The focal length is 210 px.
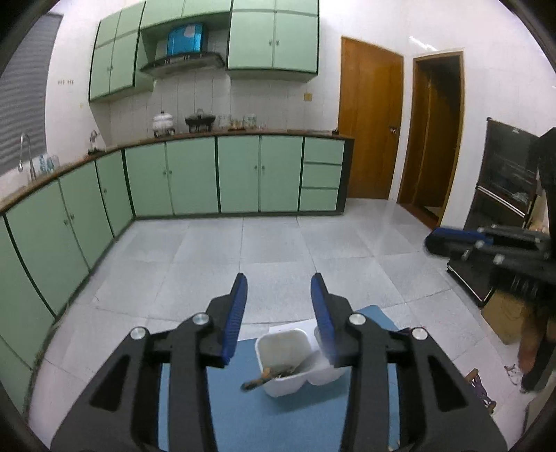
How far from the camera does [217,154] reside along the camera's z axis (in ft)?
5.506

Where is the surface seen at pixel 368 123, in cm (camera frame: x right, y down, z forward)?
(106.2, -124.6, 216.4)

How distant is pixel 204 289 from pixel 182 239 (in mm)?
633

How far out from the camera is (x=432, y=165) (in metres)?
2.284

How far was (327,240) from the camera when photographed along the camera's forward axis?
1.694 metres

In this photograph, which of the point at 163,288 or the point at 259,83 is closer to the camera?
the point at 163,288

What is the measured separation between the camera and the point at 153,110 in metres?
1.795

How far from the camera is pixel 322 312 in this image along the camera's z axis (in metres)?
0.088

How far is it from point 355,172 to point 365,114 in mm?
749

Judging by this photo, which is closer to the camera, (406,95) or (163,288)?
(163,288)

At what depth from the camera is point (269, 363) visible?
24.7 centimetres

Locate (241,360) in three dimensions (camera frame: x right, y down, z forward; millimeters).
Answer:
(-69, 243, 337)

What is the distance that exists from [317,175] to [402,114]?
5.255ft

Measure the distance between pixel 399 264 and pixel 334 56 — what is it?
2216 millimetres

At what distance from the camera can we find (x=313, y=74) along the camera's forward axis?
4.979ft

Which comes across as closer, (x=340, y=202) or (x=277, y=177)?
(x=277, y=177)

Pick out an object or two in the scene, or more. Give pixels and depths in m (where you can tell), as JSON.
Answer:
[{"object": "sink tap", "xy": [32, 168]}, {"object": "white two-compartment holder", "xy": [283, 362], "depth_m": 0.255}, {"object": "wooden door", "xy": [370, 125], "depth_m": 2.178}, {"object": "dark cabinet", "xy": [504, 194]}]

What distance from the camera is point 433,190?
8.113 feet
